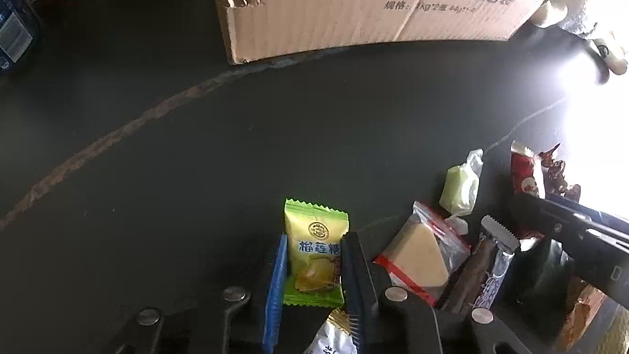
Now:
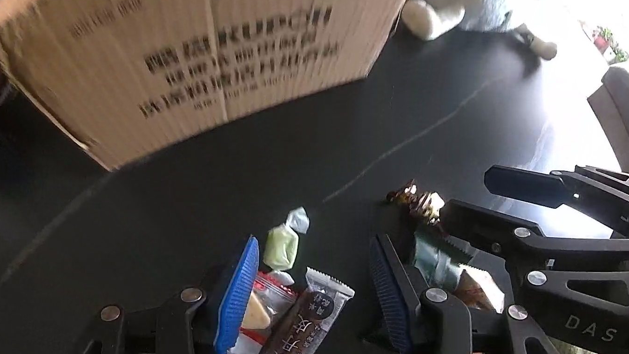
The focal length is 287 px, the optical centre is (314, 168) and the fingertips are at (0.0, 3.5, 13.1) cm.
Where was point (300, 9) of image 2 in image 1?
out of view
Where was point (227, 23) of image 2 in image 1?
out of view
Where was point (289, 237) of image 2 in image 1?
[472, 177]
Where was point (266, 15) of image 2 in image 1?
out of view
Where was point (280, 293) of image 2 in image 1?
[458, 243]
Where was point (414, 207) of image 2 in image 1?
[555, 172]
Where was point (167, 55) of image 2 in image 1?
out of view
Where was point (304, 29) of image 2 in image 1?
out of view
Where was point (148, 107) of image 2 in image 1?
out of view
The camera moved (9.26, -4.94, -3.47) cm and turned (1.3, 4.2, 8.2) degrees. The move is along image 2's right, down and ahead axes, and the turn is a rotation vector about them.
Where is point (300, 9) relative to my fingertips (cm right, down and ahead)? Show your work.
In image 1: out of view, so can't triangulate
Depth ≈ 13.4 cm
Right of the camera ≈ -0.7 cm
Down from the camera ≈ -8.4 cm
From the fingertips = (right, down, depth) - fingertips = (-0.7, -8.4, 13.4) - (0.0, 3.5, 13.1) = (-0.7, -11.9, 0.3) cm
Between the fingers? no
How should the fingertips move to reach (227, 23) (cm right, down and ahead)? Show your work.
In image 1: out of view, so can't triangulate
Depth ≈ 12.1 cm
Right of the camera ≈ -4.2 cm
Down from the camera ≈ -7.0 cm
From the fingertips = (right, down, depth) - fingertips = (-4.2, -7.0, 12.1) - (0.0, 3.5, 13.1) = (-4.2, -10.5, -1.0) cm
Between the fingers? no
